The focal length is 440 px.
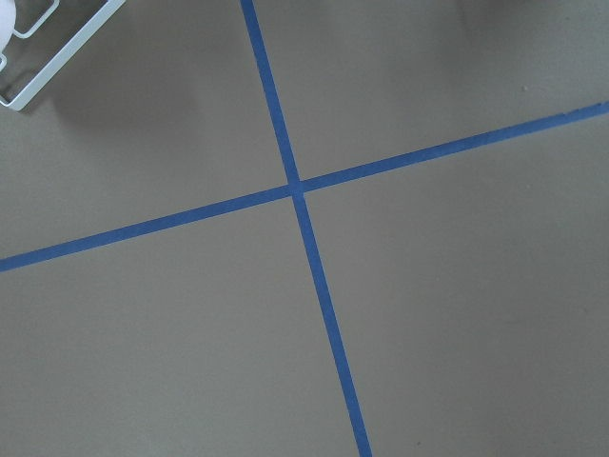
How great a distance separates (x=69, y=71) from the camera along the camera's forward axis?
364mm

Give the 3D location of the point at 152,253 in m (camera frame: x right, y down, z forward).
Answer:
(-0.125, 0.019, 0.364)

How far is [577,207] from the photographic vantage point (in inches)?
14.55

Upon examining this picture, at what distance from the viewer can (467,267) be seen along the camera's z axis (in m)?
0.368

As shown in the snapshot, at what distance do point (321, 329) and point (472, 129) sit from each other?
0.684 ft

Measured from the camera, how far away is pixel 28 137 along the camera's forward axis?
363mm

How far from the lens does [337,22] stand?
1.205 ft

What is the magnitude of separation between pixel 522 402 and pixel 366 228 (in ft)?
0.639

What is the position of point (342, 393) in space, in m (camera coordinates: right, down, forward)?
(0.031, 0.134, 0.366)

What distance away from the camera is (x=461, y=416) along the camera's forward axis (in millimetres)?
367

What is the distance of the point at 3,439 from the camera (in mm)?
362

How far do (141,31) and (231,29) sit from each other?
0.244 feet

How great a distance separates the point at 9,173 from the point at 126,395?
20.6 centimetres

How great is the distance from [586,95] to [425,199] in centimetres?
16.2

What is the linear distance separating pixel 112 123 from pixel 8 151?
0.089 meters

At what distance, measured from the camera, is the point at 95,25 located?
1.179ft

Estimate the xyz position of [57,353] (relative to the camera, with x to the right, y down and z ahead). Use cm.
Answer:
(-20.3, 10.1, 36.3)

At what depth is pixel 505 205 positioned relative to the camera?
14.51 inches
